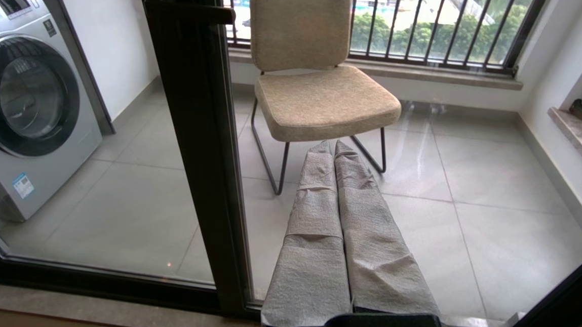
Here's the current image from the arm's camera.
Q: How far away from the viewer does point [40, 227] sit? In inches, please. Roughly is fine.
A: 57in.
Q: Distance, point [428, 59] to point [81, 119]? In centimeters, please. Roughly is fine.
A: 197cm.
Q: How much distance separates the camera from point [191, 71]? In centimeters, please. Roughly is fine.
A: 54cm.
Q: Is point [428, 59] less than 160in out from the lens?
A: Yes.
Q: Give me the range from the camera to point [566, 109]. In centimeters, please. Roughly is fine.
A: 163cm.
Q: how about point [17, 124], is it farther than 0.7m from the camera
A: Yes.
